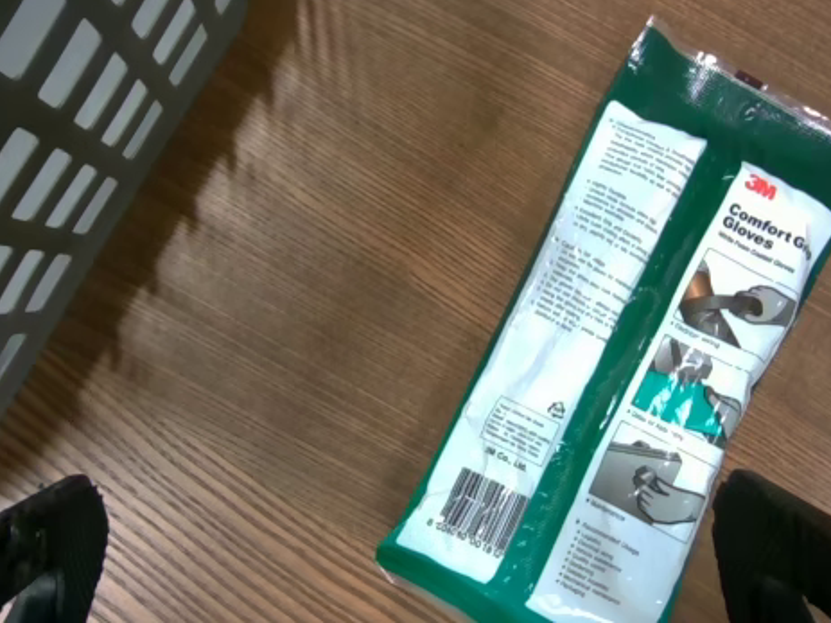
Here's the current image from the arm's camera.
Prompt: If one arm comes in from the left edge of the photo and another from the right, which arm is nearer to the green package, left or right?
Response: Right.

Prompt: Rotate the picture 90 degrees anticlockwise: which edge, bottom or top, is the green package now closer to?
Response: Top.

